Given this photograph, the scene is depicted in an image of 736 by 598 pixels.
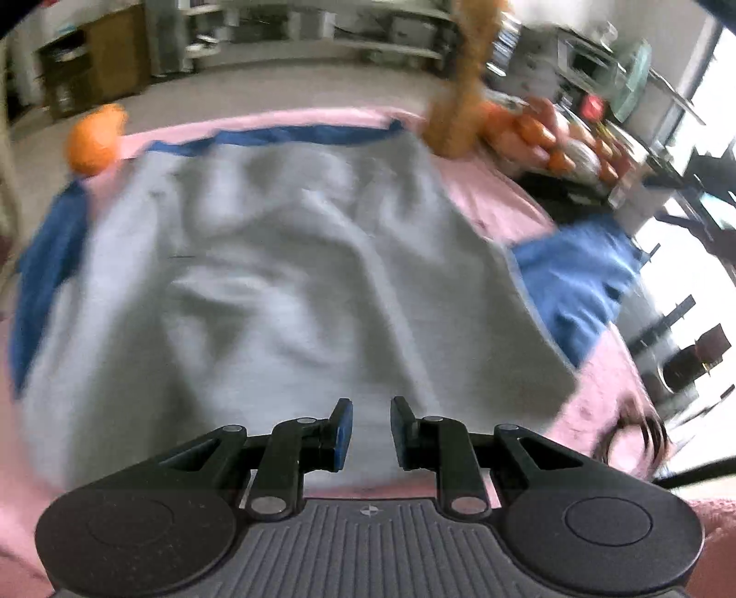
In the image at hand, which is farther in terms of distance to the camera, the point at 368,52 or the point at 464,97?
the point at 368,52

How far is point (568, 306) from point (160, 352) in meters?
0.360

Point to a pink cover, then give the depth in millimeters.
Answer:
(502, 198), 399 millimeters

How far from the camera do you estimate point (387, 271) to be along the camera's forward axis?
0.952 ft

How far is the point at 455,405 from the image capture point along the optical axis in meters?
0.235

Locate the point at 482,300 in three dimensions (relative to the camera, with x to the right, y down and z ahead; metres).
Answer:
(0.093, -0.021, 0.279)

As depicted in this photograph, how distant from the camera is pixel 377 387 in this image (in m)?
0.221

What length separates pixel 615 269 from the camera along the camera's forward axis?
1.168 feet

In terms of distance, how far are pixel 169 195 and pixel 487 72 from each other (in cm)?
42.3

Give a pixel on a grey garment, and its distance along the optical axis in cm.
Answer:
(276, 258), 27.0 cm

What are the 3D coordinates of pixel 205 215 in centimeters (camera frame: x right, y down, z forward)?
(-16.8, -11.1, 30.7)

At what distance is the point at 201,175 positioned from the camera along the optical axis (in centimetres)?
33.1

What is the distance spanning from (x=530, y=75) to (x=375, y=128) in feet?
6.718

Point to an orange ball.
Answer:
(94, 138)

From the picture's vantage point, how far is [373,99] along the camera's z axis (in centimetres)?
142.0

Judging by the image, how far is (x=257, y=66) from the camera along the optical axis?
1.599m

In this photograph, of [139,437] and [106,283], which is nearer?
[139,437]

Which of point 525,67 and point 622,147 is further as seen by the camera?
point 525,67

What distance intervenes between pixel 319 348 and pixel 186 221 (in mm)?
208

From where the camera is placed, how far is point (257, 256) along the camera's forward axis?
268 mm
